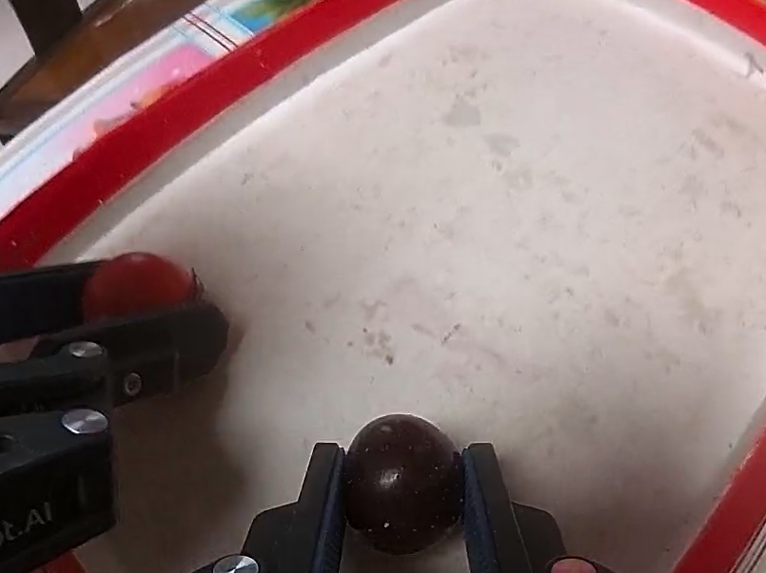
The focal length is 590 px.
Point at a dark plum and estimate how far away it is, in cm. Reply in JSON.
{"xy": [403, 497], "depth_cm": 10.2}
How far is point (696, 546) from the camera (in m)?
0.100
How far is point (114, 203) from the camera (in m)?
0.179
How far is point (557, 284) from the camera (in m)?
0.152
